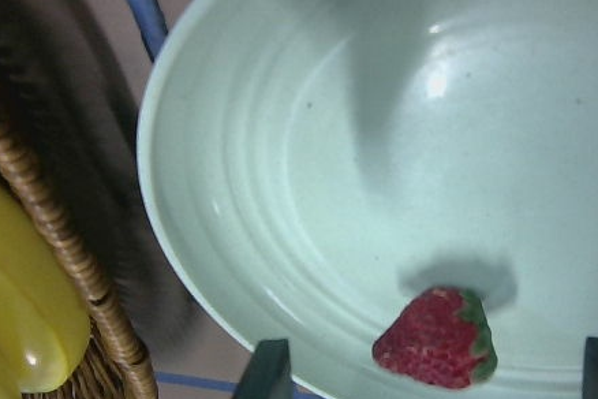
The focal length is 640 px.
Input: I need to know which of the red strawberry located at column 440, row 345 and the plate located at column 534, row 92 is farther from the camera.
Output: The red strawberry.
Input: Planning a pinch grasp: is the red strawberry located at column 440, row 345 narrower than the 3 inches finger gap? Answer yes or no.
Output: Yes.
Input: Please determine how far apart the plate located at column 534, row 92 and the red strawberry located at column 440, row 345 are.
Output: 8.3 centimeters.
